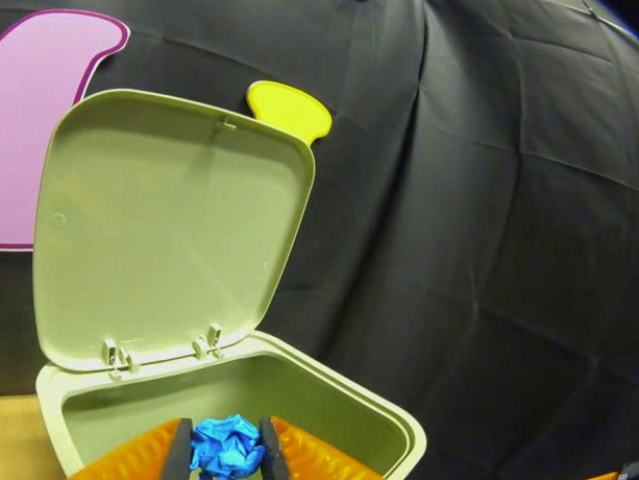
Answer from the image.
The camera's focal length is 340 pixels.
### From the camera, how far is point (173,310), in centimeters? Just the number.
21.6

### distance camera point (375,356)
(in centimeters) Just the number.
70.4

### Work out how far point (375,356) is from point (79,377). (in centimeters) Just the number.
64.6

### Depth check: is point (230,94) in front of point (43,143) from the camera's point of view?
No

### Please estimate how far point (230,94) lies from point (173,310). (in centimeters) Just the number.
30.8

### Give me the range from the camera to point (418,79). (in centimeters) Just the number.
68.5

